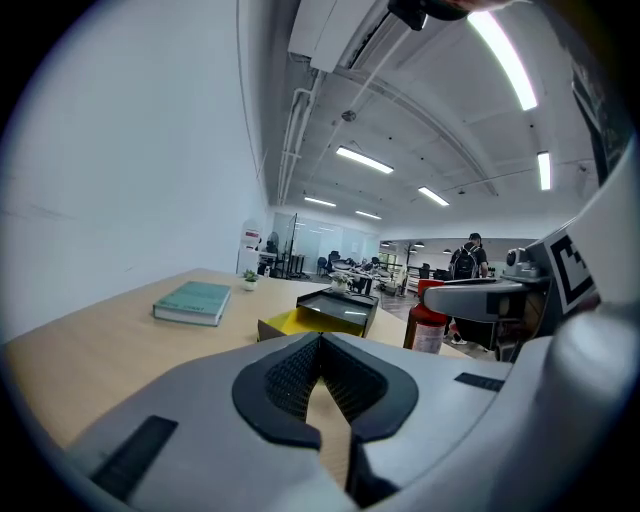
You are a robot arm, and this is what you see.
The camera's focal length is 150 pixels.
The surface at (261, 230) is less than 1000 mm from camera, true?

No.

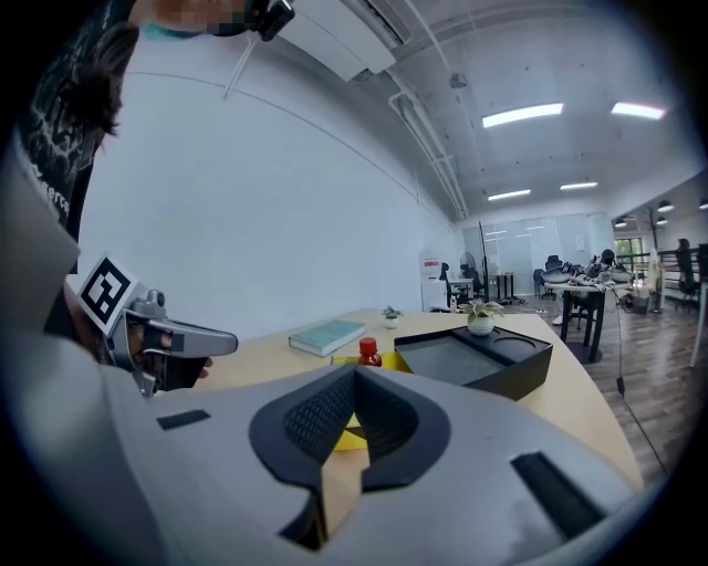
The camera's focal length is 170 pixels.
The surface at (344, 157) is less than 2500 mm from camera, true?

Yes.

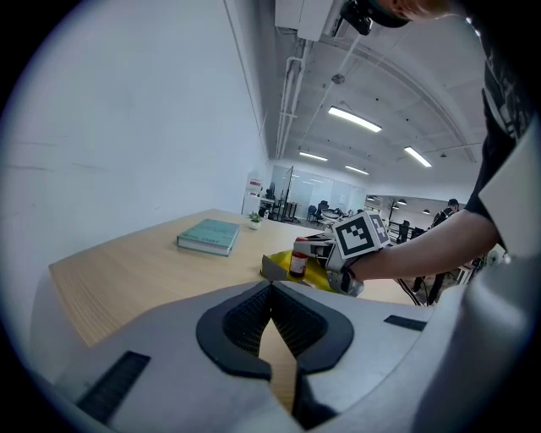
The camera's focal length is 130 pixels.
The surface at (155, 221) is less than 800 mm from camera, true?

Yes.

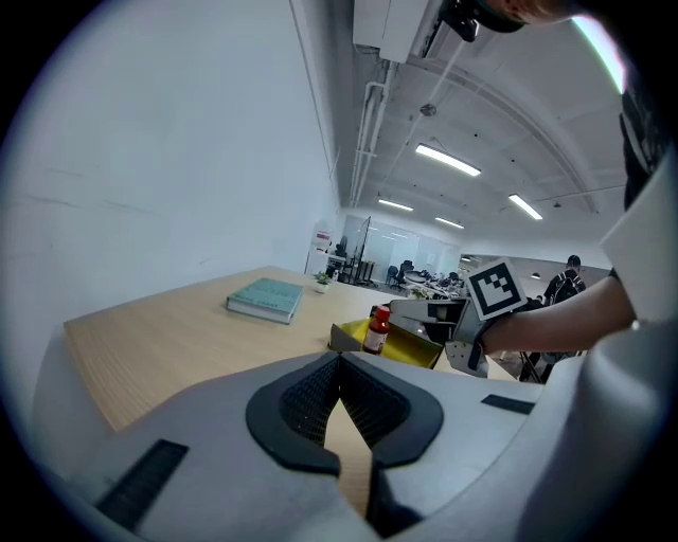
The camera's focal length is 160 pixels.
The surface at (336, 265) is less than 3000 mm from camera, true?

No.

